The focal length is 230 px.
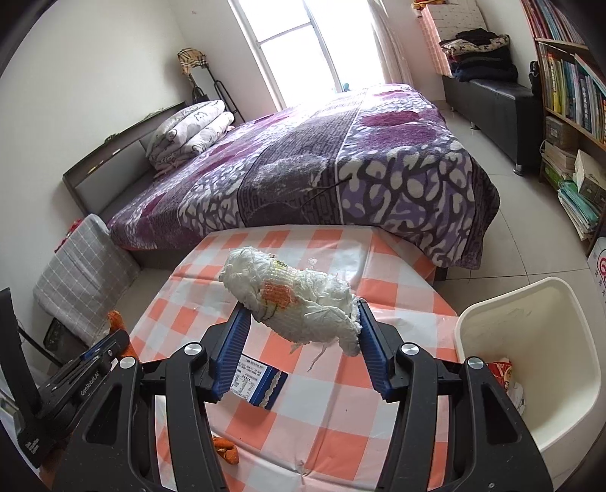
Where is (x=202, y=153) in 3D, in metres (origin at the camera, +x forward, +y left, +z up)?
(1.460, 0.715, 0.670)

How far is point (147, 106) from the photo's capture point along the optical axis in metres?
1.548

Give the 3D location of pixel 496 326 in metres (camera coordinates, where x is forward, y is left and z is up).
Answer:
(0.236, -0.279, -0.115)

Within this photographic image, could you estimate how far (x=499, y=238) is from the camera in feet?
1.826

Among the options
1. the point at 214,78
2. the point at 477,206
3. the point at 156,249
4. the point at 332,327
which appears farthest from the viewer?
the point at 214,78

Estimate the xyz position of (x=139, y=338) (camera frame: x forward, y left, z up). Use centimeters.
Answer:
(39.4, 36.2, -20.1)

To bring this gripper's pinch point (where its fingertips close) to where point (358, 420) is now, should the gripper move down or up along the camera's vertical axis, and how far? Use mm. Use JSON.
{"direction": "down", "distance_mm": 148}

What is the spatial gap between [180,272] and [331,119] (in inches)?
27.52

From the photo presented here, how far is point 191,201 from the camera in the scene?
2.191ft

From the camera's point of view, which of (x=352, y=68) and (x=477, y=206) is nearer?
(x=477, y=206)

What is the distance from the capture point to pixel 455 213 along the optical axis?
0.346 meters

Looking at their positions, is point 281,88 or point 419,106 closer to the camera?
point 419,106

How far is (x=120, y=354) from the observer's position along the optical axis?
153 millimetres

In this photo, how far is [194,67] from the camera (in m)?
1.808

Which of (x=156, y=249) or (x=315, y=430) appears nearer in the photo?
(x=315, y=430)

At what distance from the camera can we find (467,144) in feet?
3.404

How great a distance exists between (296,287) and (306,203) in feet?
1.303

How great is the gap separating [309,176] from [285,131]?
1.749 feet

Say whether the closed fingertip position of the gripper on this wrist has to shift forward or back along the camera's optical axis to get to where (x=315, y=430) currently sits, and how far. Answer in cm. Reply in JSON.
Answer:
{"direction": "forward", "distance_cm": 6.8}

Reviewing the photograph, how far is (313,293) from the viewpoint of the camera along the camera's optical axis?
0.108 m

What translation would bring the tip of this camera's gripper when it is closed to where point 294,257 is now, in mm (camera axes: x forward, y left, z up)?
(286, 17, 17)

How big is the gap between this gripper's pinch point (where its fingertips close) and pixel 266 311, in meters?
0.032

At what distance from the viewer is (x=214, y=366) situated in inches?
2.68

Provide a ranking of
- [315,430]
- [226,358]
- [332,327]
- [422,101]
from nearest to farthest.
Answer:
[226,358]
[332,327]
[315,430]
[422,101]

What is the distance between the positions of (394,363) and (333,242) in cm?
35.5

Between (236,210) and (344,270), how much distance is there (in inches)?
13.68

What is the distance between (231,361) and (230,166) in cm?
76.1
